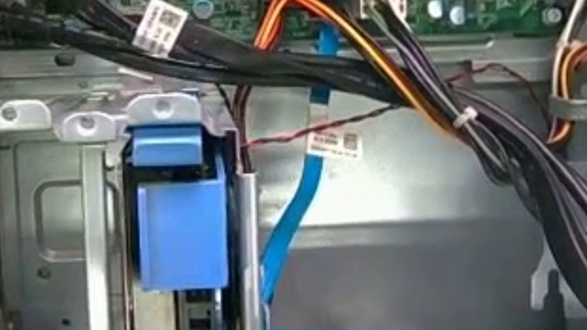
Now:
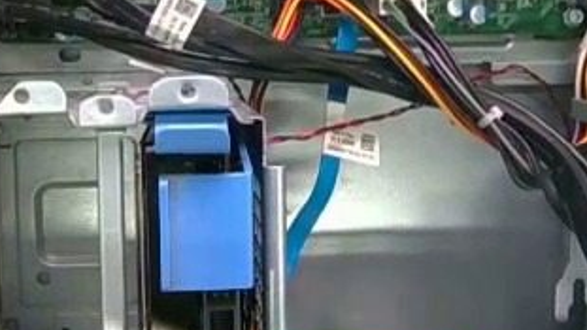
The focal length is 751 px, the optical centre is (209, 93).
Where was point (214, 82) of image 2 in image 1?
[187, 98]
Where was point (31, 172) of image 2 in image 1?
[30, 171]
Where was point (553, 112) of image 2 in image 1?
[533, 108]
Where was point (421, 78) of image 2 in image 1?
[398, 81]
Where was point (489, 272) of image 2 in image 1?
[473, 262]
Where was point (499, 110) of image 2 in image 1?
[473, 110]
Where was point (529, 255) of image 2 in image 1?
[512, 246]
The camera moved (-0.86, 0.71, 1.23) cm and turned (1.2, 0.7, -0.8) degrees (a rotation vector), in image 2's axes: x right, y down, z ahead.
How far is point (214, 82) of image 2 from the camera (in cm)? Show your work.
Match in image 1: (187, 98)
Lens distortion: small
Corrected for the turn = (187, 98) rotated by (-1.2, -0.7, 0.8) degrees = (178, 113)
Disparity in x = 178 - 214 = -36 px
Pixels from centre = 178 - 209 = -31 px
Depth = (focal length * move right - pixels from centre * move ahead) / disparity = (751 * (-0.86) - (-31) * 1.23) / (-36) = (-645.86 - (-38.13)) / (-36) = -607.73 / (-36) = 16.9 cm
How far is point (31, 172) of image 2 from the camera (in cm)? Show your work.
Match in image 1: (30, 171)
Lens distortion: small
Corrected for the turn = (30, 171) rotated by (-1.2, -0.7, 0.8) degrees = (19, 185)
Disparity in y = 185 - 172 = 13 px
Pixels from centre = 185 - 93 = 92 px
Depth = (focal length * move down - pixels from centre * move ahead) / disparity = (751 * 0.71 - 92 * 1.23) / 13 = (533.21 - 113.16) / 13 = 420.05 / 13 = 32.3 cm
